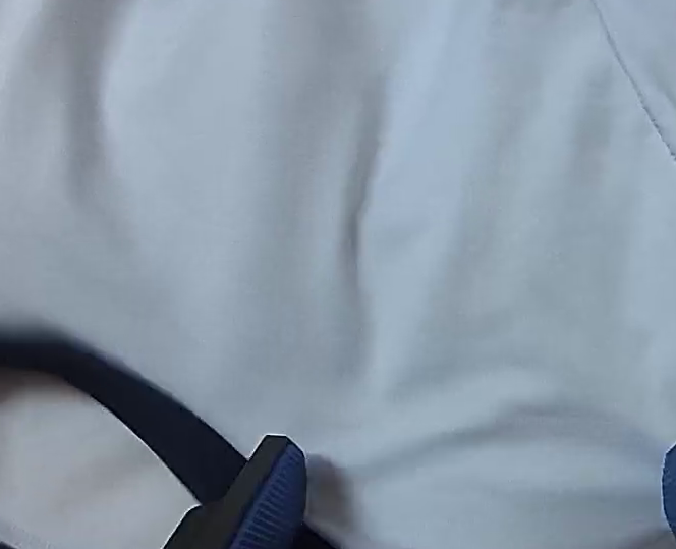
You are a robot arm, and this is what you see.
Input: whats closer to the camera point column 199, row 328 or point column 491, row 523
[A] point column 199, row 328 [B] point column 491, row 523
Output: B
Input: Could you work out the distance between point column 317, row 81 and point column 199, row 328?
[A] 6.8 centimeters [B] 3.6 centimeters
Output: A
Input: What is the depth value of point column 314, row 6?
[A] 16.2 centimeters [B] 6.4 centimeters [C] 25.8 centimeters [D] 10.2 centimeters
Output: A
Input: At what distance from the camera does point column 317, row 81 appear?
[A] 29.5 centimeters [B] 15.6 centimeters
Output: B
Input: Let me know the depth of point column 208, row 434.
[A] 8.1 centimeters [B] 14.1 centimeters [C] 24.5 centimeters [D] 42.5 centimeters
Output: B
